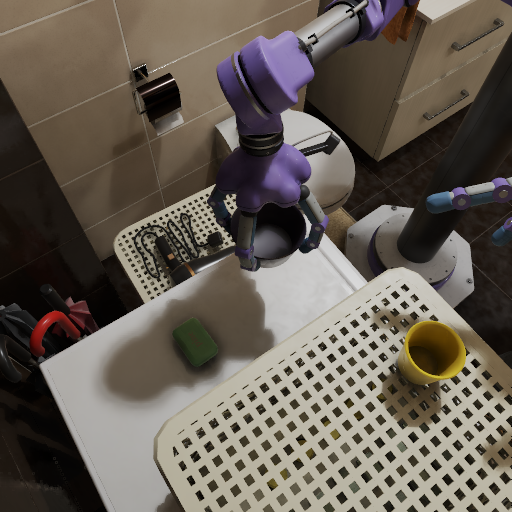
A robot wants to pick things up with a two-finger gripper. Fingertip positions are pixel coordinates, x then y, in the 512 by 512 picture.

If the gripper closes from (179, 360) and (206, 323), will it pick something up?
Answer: Yes

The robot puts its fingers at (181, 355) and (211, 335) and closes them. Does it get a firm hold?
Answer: Yes

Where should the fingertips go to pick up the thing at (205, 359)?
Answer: [[178, 356], [212, 332]]

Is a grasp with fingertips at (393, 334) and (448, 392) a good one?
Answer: Yes

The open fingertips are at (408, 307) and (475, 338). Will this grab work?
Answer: No

